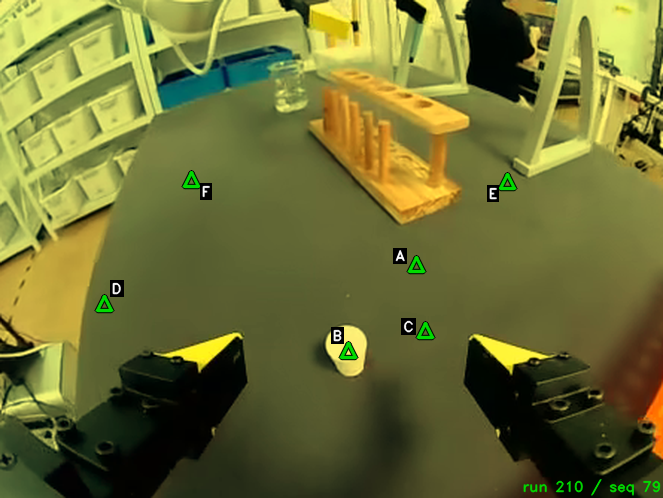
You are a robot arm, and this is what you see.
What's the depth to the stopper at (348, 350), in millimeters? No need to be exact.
about 156 millimeters

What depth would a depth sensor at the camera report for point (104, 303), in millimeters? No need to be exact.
about 231 millimeters

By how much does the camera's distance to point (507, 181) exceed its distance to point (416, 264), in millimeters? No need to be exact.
about 63 millimeters

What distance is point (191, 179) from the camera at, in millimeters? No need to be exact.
about 373 millimeters

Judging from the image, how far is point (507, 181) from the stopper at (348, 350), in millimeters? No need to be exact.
about 254 millimeters

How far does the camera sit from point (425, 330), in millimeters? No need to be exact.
about 187 millimeters

